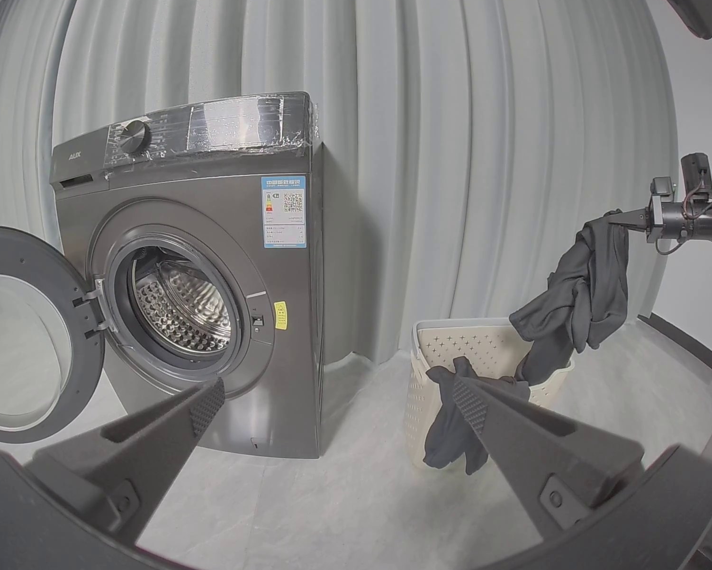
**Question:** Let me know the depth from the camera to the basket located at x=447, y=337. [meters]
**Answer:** 0.704

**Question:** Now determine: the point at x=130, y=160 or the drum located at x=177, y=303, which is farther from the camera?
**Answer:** drum located at x=177, y=303

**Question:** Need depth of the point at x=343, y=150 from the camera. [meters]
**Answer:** 0.702

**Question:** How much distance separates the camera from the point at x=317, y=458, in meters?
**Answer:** 0.611

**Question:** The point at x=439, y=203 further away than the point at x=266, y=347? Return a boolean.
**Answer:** True

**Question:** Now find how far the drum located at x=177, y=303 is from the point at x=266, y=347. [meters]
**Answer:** 0.371

